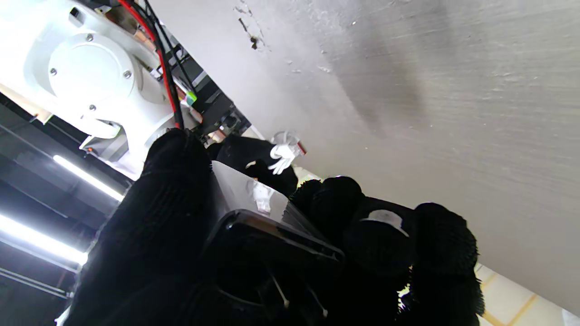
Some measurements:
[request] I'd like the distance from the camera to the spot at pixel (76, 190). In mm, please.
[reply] ~2942 millimeters.
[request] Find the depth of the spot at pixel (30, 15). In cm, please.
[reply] ~20.6 centimeters.
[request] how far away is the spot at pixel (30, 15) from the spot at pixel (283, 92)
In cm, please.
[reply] ~34.6 centimeters.
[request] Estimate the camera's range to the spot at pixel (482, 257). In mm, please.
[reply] ~377 millimeters.
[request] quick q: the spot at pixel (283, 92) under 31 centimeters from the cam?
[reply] No.
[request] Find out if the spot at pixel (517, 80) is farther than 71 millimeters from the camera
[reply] Yes.
